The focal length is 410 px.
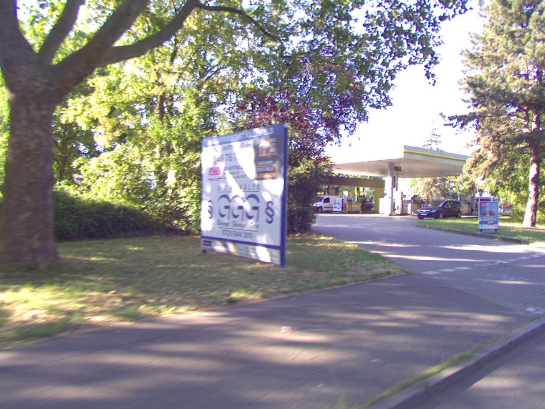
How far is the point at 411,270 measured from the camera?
9.01 meters

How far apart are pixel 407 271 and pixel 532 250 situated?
7324 mm

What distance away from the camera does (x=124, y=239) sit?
1372 cm

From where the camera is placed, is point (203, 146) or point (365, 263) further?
point (203, 146)

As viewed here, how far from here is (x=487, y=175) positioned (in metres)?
28.6

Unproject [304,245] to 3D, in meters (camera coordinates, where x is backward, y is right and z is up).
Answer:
(-12.16, 0.93, -1.17)

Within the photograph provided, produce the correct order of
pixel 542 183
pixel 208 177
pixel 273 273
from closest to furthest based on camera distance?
pixel 273 273 → pixel 208 177 → pixel 542 183

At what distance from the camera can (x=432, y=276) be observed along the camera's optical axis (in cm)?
838

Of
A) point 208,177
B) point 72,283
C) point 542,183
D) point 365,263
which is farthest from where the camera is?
point 542,183

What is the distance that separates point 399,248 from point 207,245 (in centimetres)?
623

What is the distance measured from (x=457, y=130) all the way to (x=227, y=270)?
69.1 ft

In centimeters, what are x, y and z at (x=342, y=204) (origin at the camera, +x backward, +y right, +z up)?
(-4228, 702, -2)

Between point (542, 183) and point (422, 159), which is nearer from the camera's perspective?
point (542, 183)

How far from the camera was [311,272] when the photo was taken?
8172mm

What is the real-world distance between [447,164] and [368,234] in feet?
93.6

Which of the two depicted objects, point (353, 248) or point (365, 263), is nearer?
point (365, 263)

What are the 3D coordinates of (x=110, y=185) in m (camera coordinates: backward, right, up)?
(-18.00, -7.14, 0.83)

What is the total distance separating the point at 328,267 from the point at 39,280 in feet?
17.5

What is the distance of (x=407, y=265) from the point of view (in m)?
9.72

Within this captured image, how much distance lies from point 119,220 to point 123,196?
4.51 ft

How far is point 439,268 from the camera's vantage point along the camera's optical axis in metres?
9.50

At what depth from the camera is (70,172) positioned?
81.9 ft

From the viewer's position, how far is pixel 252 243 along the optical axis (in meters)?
9.21
